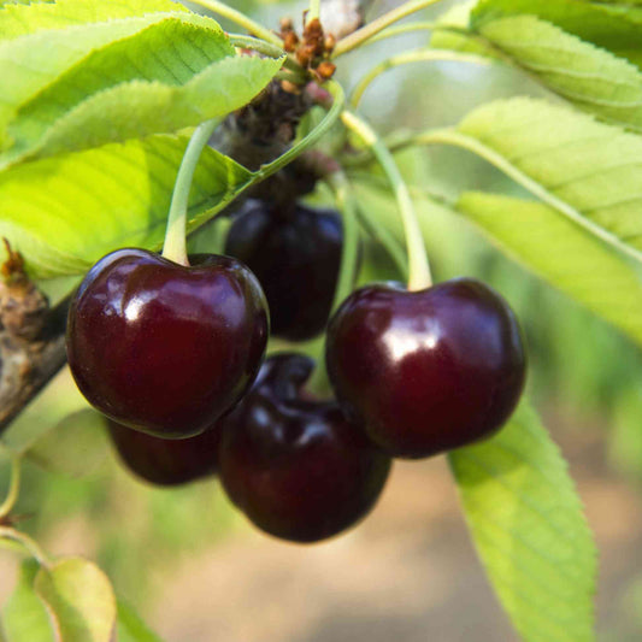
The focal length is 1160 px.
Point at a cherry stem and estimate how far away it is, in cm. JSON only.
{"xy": [401, 200], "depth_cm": 16.0}
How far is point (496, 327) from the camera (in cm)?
15.0
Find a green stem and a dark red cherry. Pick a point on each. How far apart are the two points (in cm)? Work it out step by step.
Green stem: at (346, 264), depth ≈ 17.3 cm
Dark red cherry: at (425, 365), depth ≈ 14.6 cm
Gap across the image ≈ 1.7 cm
Depth gap = 17.3 - 14.6 = 2.7 cm
Distance = sqrt(gap across the image^2 + depth gap^2) = sqrt(1.7^2 + 2.7^2) = 3.2 cm
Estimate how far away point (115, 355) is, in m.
0.129
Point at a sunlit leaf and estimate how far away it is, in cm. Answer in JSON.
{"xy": [529, 531], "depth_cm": 17.4}
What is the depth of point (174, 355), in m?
0.129
